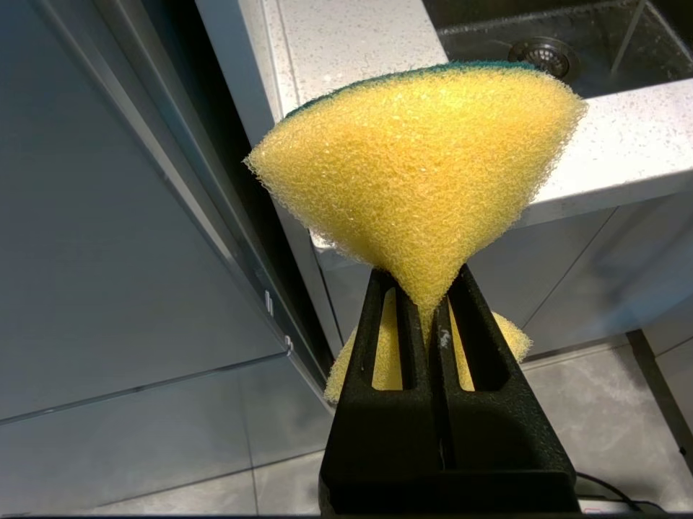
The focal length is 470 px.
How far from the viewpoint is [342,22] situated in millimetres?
501

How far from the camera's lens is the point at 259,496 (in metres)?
1.031

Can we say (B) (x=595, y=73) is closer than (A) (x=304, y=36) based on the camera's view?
No

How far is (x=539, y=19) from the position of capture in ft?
2.651

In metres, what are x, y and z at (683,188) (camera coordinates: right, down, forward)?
(0.310, -0.066, 0.405)

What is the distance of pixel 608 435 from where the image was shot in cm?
99.6

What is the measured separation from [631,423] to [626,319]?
31.5cm

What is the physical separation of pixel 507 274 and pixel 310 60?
1.058ft

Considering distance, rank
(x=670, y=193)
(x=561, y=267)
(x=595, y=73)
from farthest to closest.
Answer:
(x=595, y=73) → (x=561, y=267) → (x=670, y=193)

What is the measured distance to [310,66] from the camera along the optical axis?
47.1 cm

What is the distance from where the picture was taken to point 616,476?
0.959 meters

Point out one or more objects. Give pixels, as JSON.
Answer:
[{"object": "sponge", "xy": [416, 174]}]

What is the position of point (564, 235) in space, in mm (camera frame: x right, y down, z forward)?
(233, -26, 482)

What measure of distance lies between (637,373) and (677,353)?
187mm

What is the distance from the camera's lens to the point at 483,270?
52.7 cm

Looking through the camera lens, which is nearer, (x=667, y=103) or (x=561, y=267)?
(x=667, y=103)

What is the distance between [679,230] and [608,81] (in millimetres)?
330

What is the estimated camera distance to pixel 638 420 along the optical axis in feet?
3.291
